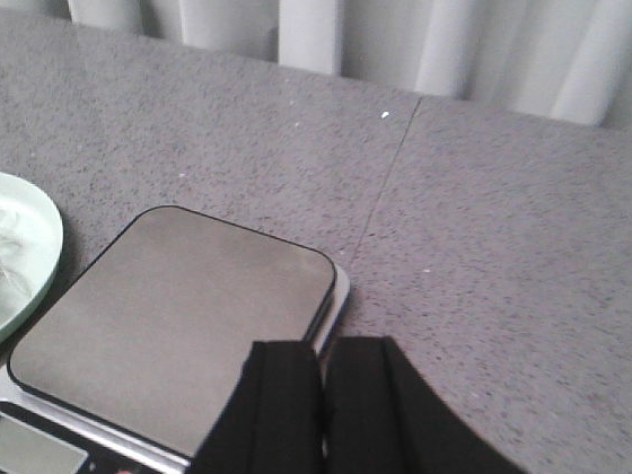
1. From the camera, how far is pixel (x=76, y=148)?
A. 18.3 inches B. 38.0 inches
A.
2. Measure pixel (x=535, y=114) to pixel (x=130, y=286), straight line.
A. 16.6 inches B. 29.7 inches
A.
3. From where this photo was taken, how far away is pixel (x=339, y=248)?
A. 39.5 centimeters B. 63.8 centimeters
A.
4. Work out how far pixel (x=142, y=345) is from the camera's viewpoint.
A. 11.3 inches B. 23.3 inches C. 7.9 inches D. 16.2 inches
A.
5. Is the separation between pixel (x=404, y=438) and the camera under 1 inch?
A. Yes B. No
B.
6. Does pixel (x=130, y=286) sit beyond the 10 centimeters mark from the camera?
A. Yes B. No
A.
